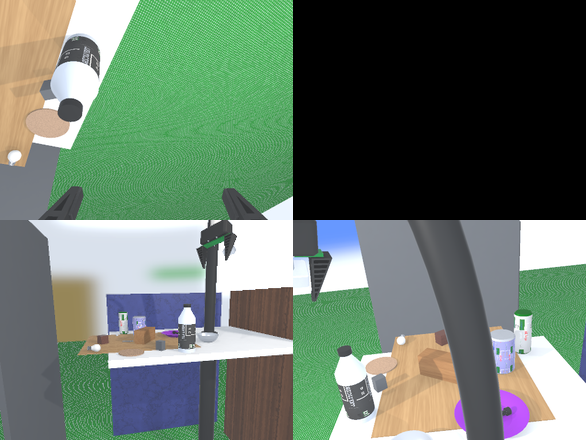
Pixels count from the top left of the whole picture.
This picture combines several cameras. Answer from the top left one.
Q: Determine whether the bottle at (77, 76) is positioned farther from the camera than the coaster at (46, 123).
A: No.
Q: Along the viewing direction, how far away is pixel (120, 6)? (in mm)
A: I'd estimate 347 millimeters.
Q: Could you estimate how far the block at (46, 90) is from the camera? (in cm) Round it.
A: Close to 39 centimeters.
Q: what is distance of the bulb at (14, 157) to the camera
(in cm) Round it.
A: About 52 centimeters from the camera.
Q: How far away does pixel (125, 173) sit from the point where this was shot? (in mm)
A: I'd estimate 2317 millimeters.
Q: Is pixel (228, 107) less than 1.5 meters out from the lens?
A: No.
